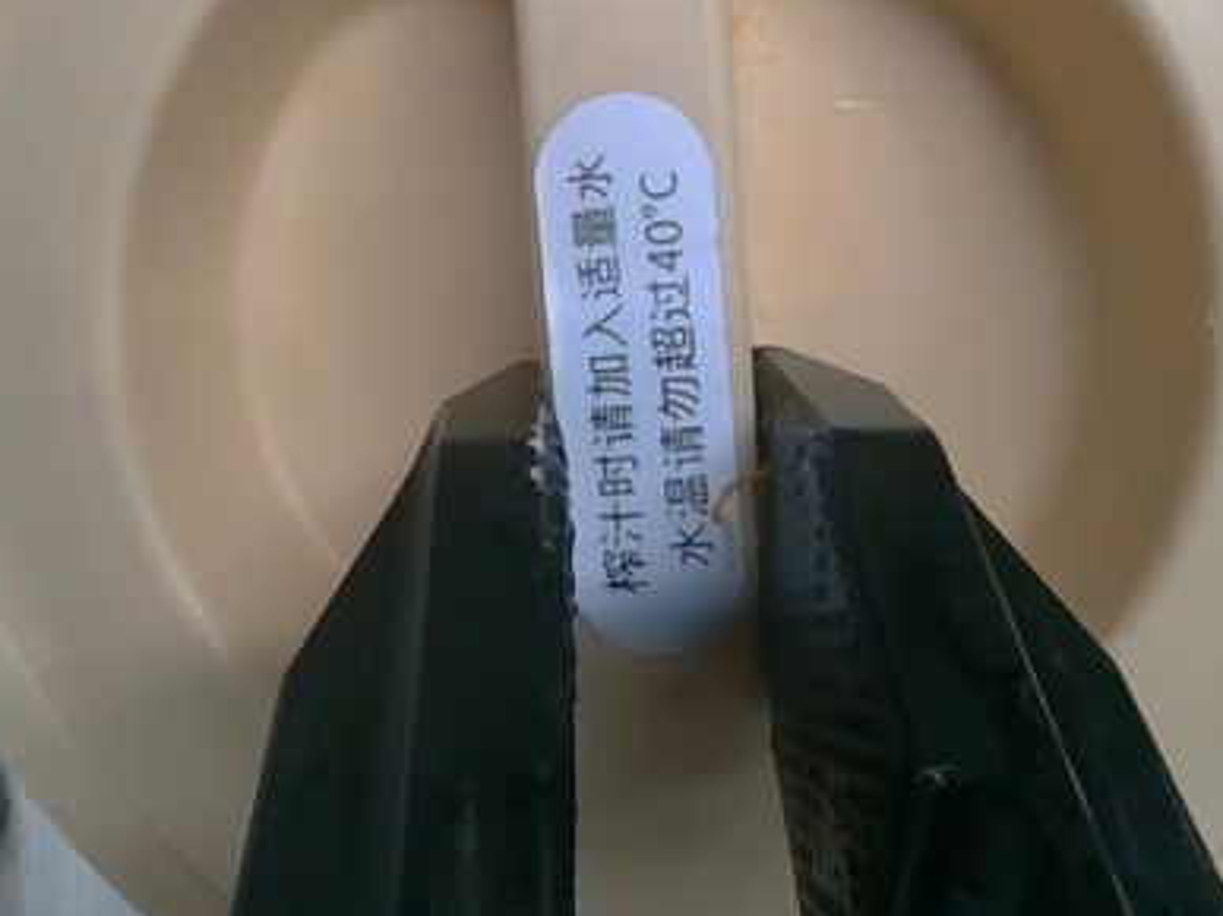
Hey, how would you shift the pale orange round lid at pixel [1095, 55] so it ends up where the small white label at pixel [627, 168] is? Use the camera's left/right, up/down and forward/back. Left 1.5 inches, down 0.4 inches, back 0.3 inches.
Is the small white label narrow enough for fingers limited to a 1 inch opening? Yes.
